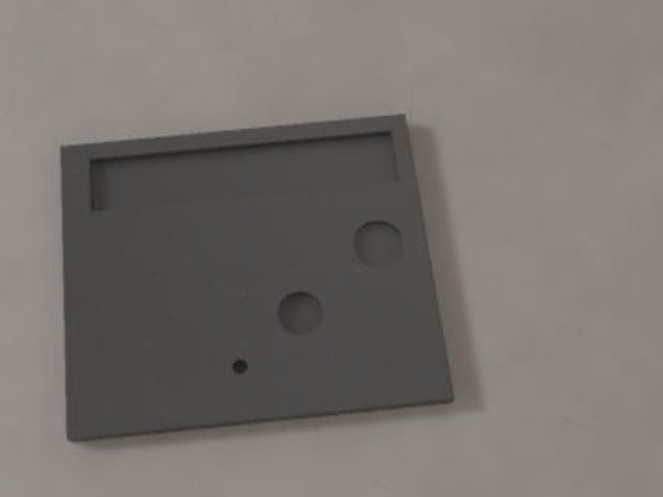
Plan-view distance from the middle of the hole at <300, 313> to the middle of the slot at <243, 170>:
0.062 m
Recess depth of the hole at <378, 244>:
0.003 m
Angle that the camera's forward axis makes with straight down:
20°
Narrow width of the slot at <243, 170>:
0.023 m
